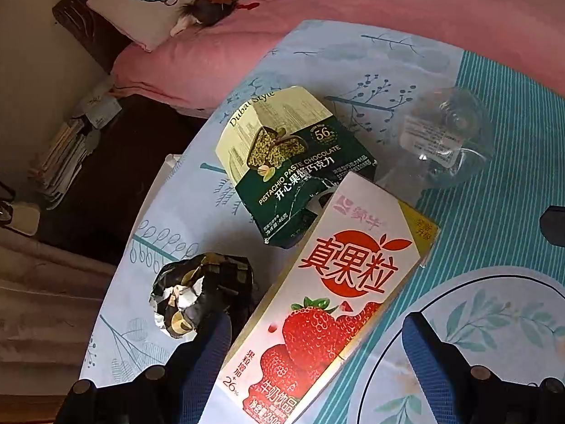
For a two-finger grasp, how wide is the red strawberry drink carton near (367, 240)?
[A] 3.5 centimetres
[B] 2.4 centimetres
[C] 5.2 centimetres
C
